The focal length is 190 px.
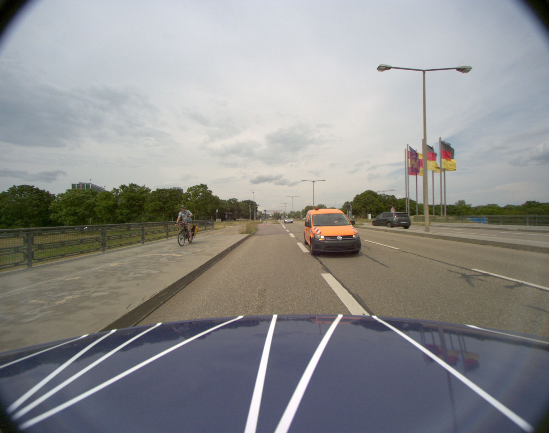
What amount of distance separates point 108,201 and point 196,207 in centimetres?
2217

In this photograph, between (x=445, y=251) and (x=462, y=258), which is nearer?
(x=462, y=258)

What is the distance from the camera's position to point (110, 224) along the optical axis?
75.7 metres

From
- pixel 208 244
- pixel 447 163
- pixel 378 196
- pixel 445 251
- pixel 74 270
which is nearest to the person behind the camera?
pixel 74 270

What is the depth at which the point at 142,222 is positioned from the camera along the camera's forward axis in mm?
77718

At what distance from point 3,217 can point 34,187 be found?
10530mm

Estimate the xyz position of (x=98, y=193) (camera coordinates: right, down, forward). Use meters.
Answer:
(-50.38, -7.21, 54.75)

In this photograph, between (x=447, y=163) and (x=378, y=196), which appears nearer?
(x=447, y=163)

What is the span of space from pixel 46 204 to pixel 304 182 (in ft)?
226

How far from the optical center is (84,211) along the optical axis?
1940 inches

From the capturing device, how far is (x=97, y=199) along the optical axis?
4918cm

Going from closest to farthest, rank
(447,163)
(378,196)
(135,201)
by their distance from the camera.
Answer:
1. (447,163)
2. (135,201)
3. (378,196)

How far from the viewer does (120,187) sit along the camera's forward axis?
52389mm

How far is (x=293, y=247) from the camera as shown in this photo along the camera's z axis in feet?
36.1

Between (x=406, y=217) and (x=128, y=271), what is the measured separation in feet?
62.5

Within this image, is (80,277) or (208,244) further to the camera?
(208,244)

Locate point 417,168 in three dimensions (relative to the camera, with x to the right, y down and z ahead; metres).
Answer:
(36.24, -12.81, 49.10)

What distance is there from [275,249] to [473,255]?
325 inches

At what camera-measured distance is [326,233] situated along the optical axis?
8260mm

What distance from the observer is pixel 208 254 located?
772cm

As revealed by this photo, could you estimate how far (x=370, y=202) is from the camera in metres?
73.7

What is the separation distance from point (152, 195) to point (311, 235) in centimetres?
5322

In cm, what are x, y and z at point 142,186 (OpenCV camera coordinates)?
(-3912, -949, 5667)
